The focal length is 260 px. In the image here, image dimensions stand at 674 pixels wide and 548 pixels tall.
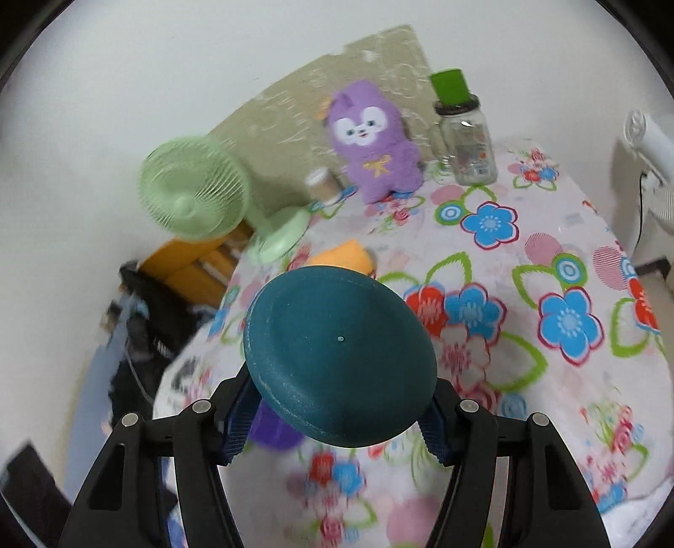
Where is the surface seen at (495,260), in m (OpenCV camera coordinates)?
(0.192, -0.033, 0.266)

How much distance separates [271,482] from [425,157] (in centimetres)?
60.7

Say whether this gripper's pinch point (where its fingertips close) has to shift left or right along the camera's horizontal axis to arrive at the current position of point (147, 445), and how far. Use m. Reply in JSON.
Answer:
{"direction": "left", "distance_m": 0.059}

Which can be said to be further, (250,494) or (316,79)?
(316,79)

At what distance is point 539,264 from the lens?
0.229m

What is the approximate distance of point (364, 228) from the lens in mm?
433

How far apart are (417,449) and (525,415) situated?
0.105 metres

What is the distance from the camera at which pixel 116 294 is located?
1056 mm

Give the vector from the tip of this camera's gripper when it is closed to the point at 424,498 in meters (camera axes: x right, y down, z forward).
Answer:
(0.078, 0.148, 0.033)

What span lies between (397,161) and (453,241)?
174 mm

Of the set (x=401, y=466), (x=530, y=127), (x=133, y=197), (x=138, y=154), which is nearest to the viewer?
(x=401, y=466)

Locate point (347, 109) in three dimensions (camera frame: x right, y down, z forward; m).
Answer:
(0.022, -0.311, 0.374)

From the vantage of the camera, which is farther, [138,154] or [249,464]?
[138,154]

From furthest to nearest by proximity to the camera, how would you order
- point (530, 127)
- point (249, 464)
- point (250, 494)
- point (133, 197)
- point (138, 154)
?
1. point (133, 197)
2. point (138, 154)
3. point (530, 127)
4. point (249, 464)
5. point (250, 494)

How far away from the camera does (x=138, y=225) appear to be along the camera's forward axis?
716 mm

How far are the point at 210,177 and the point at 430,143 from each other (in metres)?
0.417

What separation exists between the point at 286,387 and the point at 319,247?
1.362ft

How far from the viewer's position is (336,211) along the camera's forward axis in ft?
1.692

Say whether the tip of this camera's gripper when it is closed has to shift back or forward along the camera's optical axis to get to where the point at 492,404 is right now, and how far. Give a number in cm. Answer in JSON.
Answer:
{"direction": "forward", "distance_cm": 5.5}

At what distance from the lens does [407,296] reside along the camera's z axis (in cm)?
30.7

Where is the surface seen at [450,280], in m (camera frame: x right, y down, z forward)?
(0.138, -0.010, 0.286)

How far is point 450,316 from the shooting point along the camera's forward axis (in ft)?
0.854

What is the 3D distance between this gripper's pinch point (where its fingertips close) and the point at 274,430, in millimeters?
157

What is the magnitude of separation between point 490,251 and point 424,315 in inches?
4.68

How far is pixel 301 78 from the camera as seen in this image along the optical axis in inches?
14.43

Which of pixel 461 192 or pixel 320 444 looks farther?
pixel 461 192

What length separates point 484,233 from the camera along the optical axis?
0.972 ft
